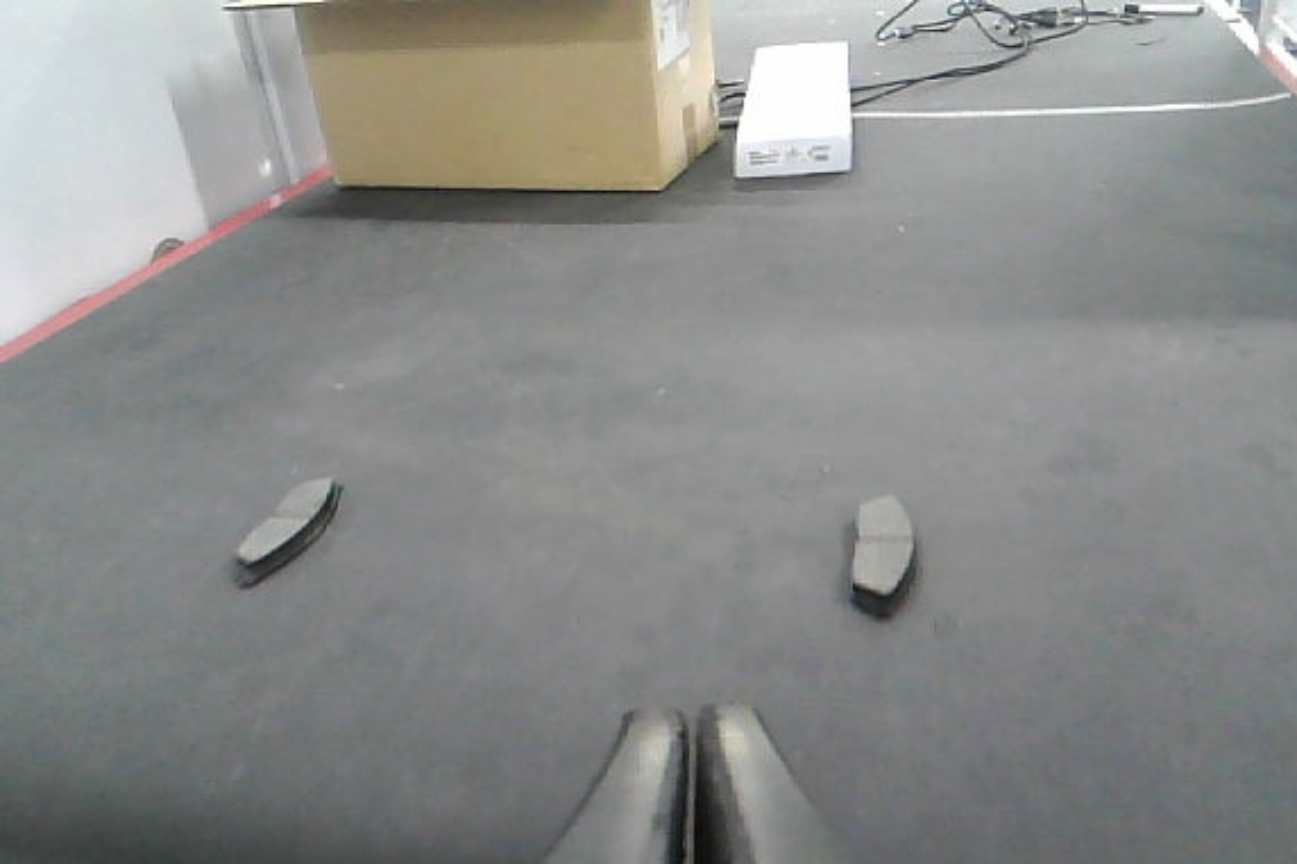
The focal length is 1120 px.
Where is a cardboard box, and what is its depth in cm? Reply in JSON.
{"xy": [441, 91], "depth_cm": 136.0}
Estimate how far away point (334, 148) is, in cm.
144.2
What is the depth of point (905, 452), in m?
0.761
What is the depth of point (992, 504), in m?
0.697
